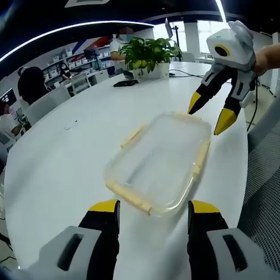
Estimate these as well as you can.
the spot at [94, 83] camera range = 122.2 inches
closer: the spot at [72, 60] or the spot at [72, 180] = The spot at [72, 180]
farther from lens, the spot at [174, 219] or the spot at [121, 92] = The spot at [121, 92]
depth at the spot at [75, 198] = 8.1 inches
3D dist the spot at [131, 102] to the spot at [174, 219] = 17.6 inches
